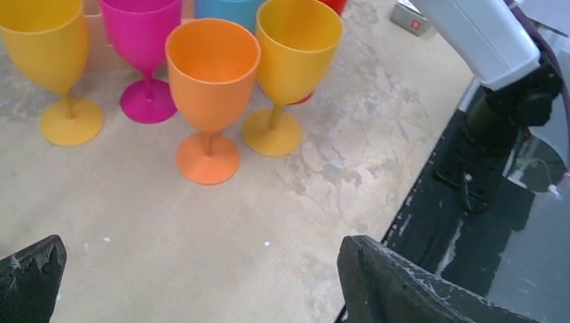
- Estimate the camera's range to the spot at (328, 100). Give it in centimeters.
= 62.0
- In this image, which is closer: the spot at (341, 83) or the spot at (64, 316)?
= spot at (64, 316)
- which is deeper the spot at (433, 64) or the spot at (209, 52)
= spot at (433, 64)
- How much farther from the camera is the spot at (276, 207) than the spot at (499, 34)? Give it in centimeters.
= 8.1
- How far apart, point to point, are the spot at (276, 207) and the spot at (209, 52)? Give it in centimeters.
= 18.3
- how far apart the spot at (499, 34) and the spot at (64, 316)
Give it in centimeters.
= 46.9
